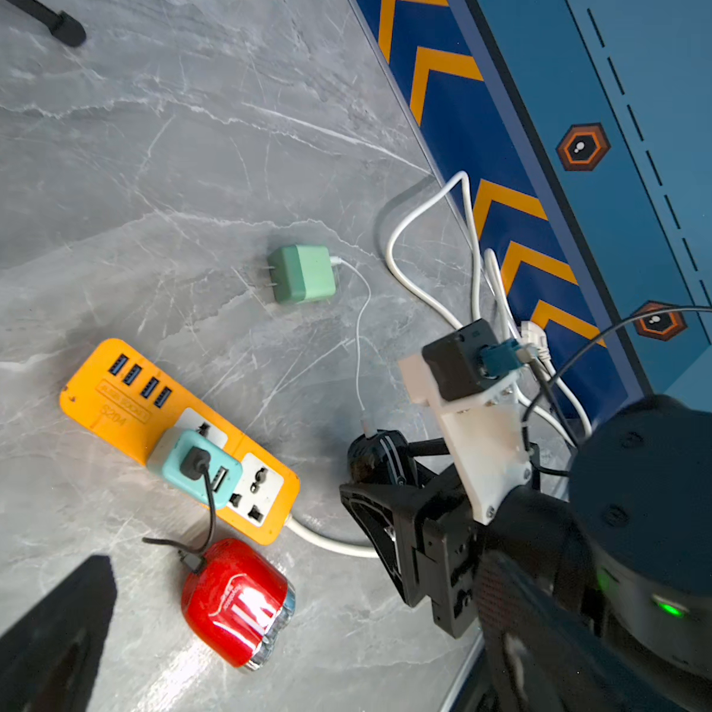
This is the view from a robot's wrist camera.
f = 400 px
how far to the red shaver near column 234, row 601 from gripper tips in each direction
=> Left 0.040m, down 0.154m, forward 0.092m.
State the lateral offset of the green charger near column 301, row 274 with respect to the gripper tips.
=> Right 0.002m.
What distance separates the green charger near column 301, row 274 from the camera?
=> 0.317m.
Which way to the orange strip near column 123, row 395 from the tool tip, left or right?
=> Left.
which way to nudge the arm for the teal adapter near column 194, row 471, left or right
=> Left.
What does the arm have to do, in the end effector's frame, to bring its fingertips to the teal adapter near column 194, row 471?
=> Left 0.049m, down 0.044m, forward 0.081m.
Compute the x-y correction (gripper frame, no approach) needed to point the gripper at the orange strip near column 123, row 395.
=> Left 0.103m, down 0.040m.
